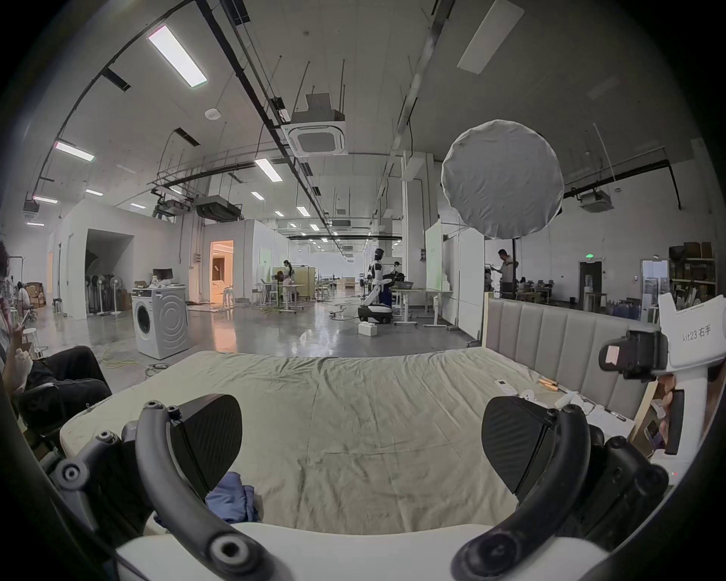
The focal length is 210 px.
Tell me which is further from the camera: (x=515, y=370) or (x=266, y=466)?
(x=515, y=370)

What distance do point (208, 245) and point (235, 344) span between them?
226.75 inches

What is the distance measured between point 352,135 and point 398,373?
6.629m

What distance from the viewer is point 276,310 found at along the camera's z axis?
572.4 cm

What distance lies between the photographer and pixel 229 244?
671.3cm

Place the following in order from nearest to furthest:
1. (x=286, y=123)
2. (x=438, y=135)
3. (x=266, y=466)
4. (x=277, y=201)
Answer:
(x=266, y=466) → (x=286, y=123) → (x=438, y=135) → (x=277, y=201)

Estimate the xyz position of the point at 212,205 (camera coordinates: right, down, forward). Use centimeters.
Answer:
(-478.7, -273.1, 540.4)

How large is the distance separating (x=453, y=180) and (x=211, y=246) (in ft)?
26.482

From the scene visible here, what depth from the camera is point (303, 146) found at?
3099 millimetres

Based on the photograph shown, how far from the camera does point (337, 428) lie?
0.593 metres

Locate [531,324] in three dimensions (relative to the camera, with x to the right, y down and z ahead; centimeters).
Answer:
(87.5, 17.1, 89.3)

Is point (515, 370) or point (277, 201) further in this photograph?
point (277, 201)

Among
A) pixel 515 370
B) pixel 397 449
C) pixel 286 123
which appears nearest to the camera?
pixel 397 449

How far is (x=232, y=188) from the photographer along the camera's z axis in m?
6.337

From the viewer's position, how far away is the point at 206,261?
639.3cm

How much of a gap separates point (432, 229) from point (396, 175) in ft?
11.722

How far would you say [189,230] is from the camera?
5.813 metres

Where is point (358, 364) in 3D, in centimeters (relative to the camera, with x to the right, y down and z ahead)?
(-2.6, 40.0, 113.1)

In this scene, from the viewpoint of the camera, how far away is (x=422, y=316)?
203.55 inches

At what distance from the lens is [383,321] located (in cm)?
435.6

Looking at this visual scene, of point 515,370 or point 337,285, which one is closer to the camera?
point 515,370

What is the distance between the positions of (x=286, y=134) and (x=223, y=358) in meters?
3.357

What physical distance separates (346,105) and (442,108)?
238.6 cm
